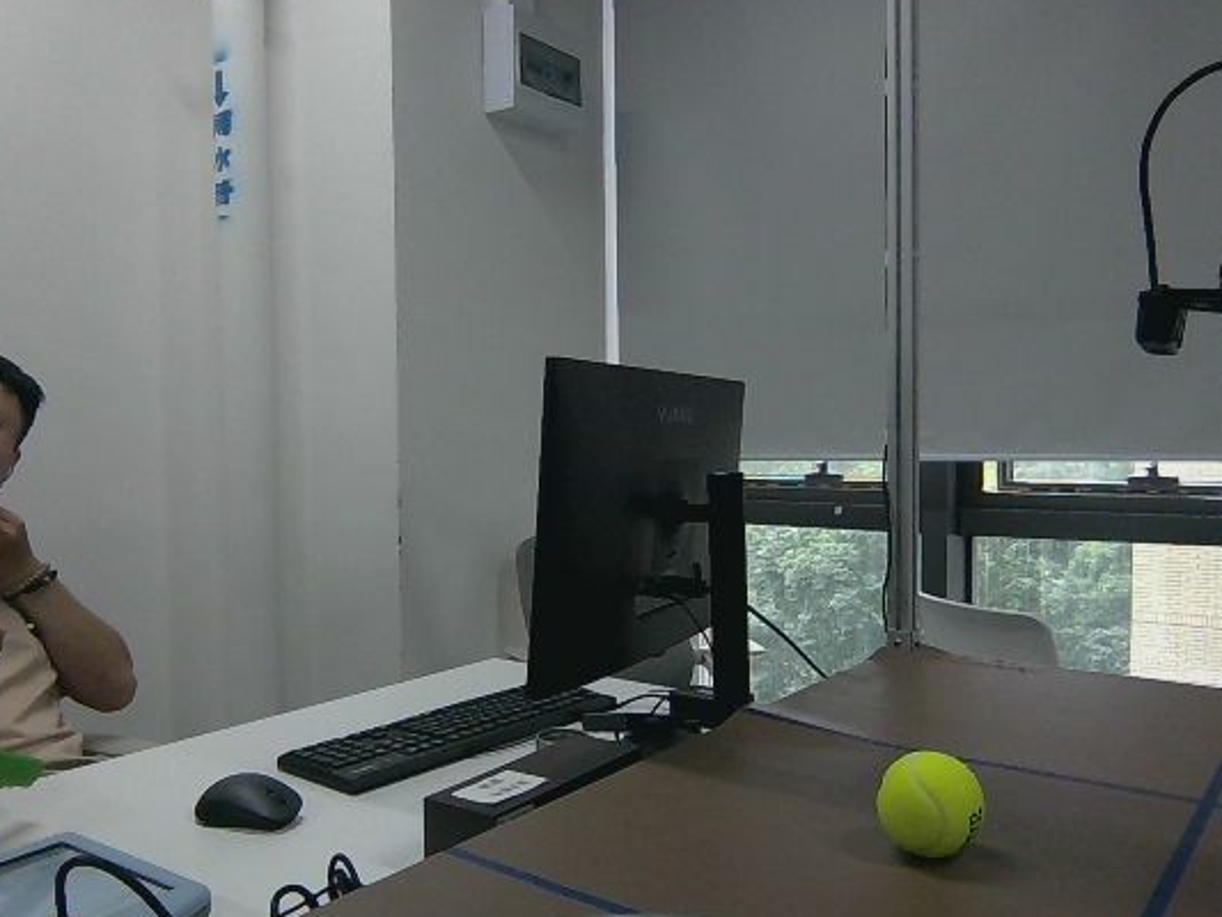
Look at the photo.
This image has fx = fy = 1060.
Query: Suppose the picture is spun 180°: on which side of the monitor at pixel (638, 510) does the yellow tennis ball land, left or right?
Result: left
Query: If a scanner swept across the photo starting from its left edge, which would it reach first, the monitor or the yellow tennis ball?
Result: the monitor
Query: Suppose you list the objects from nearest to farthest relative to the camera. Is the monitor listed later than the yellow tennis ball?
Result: yes
